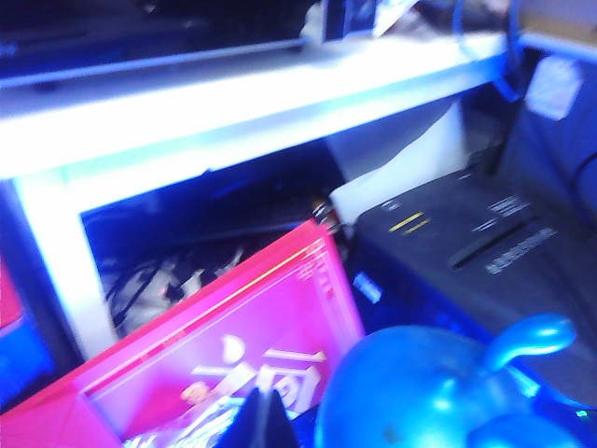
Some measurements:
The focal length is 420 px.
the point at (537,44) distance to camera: 68.2 centimeters
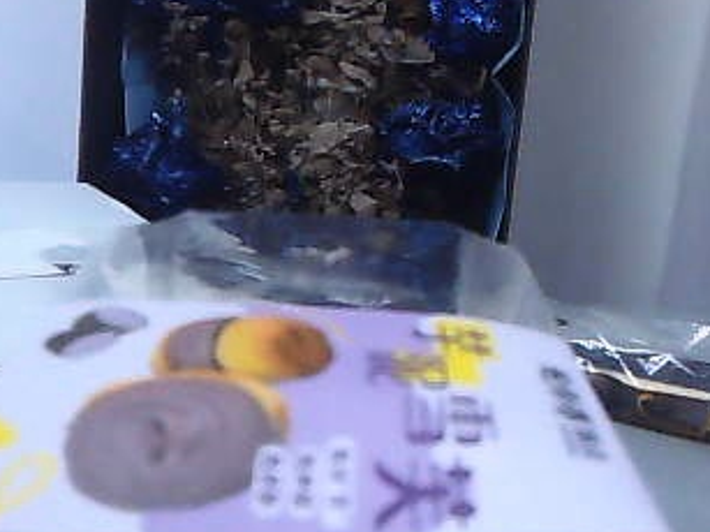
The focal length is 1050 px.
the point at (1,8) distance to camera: 64.0 centimeters
